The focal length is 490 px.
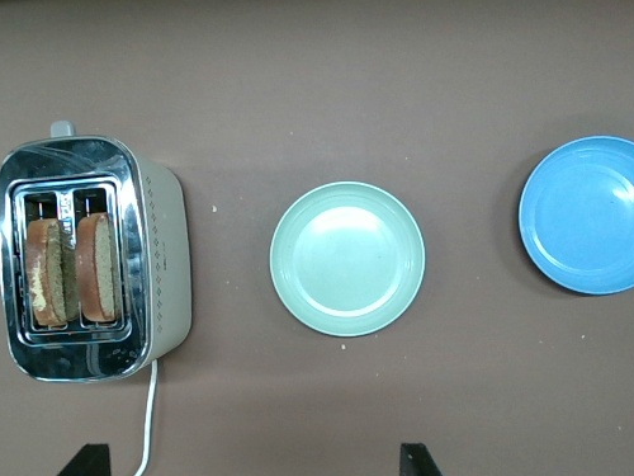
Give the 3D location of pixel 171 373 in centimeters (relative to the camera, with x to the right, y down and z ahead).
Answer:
(-19.9, 18.6, 65.2)

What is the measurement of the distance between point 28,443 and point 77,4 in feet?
2.019

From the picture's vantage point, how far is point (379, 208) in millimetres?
645

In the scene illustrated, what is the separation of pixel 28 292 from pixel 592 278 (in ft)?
2.172

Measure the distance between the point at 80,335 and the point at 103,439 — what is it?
26.1cm

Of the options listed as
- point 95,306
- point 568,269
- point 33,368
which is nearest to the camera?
point 95,306

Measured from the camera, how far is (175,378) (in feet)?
2.138

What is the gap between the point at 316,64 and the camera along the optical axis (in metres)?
0.668

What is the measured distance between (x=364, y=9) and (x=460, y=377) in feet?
1.650

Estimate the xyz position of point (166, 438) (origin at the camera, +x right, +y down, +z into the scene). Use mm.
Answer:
(-207, 276, 648)

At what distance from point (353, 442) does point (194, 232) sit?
1.162 ft

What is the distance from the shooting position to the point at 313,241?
2.129 ft

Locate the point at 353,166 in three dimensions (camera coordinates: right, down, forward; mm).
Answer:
(47, -93, 662)

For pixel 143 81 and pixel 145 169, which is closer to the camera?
pixel 145 169

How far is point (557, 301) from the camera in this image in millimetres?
653

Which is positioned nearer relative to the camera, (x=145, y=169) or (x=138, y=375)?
(x=145, y=169)

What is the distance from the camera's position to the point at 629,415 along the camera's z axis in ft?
2.123

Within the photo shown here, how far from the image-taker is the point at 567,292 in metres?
0.653

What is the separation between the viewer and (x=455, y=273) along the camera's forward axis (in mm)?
656

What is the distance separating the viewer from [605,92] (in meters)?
0.663

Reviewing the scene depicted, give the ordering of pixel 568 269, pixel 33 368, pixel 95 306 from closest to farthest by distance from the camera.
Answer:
pixel 95 306
pixel 33 368
pixel 568 269

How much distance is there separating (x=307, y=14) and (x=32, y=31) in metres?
0.381

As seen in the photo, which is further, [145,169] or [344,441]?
[344,441]
